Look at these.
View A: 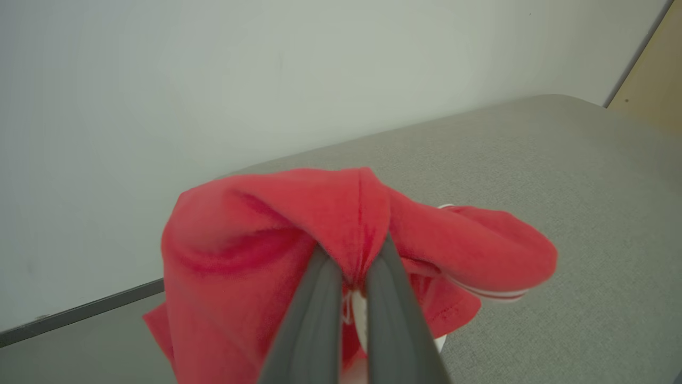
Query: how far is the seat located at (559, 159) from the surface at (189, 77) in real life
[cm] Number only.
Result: 58.6
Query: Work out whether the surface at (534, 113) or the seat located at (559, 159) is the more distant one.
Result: surface at (534, 113)
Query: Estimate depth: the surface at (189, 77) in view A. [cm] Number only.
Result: 36.4
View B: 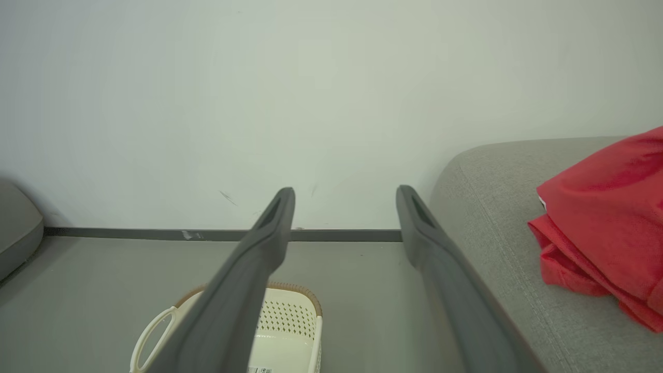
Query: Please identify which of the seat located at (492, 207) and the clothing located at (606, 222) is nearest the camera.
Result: clothing
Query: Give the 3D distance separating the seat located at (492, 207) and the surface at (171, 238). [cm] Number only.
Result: 93.2
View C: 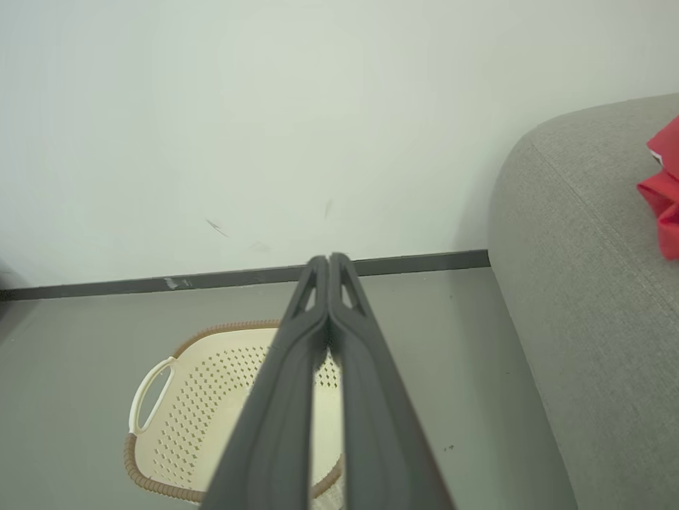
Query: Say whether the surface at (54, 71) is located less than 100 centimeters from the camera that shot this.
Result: yes
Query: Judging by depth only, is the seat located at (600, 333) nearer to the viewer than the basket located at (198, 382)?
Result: yes
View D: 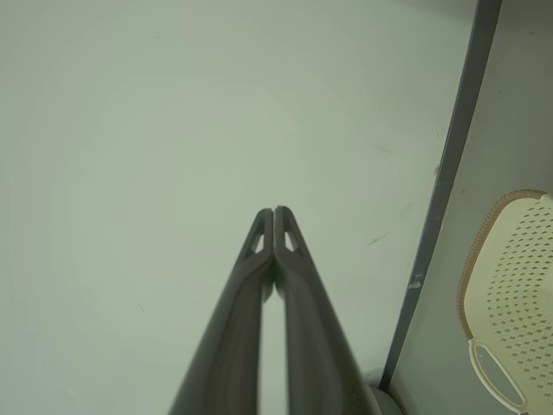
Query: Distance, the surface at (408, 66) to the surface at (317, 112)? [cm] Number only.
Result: 17.8
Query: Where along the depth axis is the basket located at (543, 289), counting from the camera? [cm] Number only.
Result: 46.2
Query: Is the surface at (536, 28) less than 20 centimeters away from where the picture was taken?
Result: no
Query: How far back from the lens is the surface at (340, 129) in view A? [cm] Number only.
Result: 50.7
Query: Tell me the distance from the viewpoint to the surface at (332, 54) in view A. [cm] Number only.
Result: 40.8
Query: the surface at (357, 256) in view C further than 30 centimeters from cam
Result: yes
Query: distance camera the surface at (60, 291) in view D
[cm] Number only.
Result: 64.2
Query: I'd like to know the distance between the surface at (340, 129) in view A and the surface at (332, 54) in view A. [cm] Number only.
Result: 13.8
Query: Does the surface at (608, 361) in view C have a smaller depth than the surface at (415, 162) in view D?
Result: yes
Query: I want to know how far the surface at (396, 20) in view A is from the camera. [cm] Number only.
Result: 40.1
